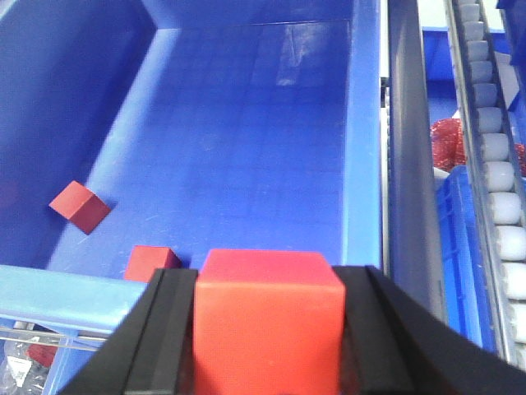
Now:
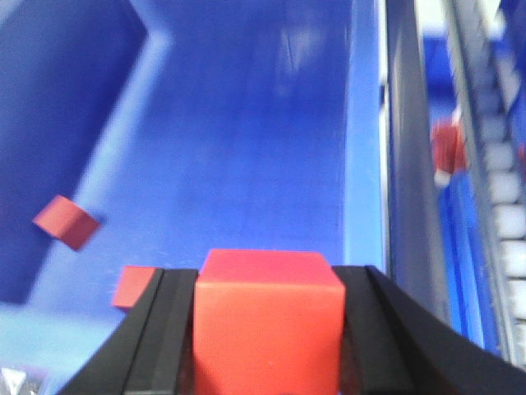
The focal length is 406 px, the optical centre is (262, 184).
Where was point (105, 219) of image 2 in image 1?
[115, 203]
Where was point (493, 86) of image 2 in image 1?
[491, 81]
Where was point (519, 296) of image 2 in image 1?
[511, 277]
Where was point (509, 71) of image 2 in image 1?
[506, 65]
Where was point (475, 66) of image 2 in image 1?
[473, 61]
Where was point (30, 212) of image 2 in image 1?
[45, 197]
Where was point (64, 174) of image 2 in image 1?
[76, 162]
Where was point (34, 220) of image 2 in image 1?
[49, 205]
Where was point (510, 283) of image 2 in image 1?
[504, 265]
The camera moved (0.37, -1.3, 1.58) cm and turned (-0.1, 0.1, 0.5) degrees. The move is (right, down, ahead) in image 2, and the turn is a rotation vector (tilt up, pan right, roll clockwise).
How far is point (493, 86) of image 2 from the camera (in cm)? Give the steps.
In image 1: (491, 81)
Lens distortion: small
Corrected for the turn = (491, 81) rotated by (0.1, -0.1, -0.5) degrees = (489, 78)
Disparity in y = 78 - 86 = -8 px, too small to triangulate
Estimated depth: about 44.9 cm
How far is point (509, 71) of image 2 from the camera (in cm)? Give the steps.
In image 1: (506, 65)
Lens distortion: small
Corrected for the turn = (506, 65) rotated by (0.1, -0.1, -0.5) degrees = (504, 62)
Disparity in y = 62 - 71 = -9 px, too small to triangulate
Estimated depth: about 45.3 cm
